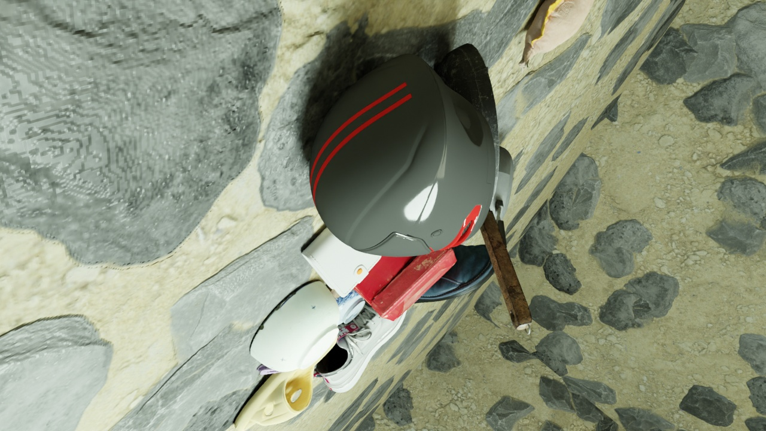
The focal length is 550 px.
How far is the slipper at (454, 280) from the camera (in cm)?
98.4
